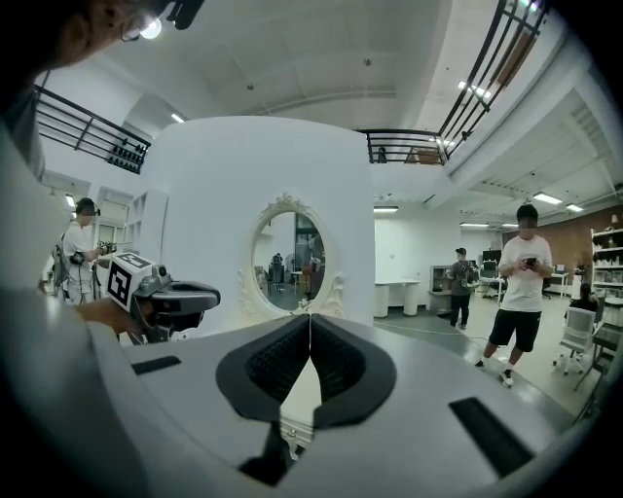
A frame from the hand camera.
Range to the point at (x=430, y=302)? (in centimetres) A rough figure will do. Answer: Approx. 284 centimetres
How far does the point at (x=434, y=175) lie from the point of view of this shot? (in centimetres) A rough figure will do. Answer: Approx. 194 centimetres
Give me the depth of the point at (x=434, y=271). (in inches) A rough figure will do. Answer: Approx. 110 inches
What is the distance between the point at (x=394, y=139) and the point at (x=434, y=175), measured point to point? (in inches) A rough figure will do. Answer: Approx. 39 inches
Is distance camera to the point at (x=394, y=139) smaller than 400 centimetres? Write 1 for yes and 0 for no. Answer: 1
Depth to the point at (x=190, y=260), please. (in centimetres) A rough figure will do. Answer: Approx. 94 centimetres
